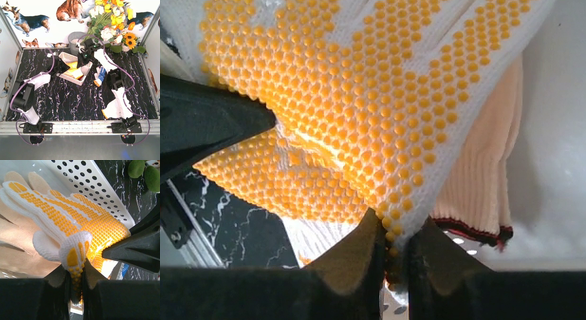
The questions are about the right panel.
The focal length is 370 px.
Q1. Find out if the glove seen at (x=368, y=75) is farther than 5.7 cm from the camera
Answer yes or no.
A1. Yes.

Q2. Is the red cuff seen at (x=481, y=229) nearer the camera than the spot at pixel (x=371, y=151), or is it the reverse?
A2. The spot at pixel (x=371, y=151).

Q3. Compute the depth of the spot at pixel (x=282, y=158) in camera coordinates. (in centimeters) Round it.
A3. Roughly 15 cm.

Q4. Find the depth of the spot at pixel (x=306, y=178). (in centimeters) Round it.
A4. Roughly 15 cm.

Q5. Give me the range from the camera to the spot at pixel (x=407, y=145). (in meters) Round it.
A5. Roughly 0.11 m.

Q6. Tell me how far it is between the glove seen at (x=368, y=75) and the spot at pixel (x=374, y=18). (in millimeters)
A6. Roughly 20 mm.

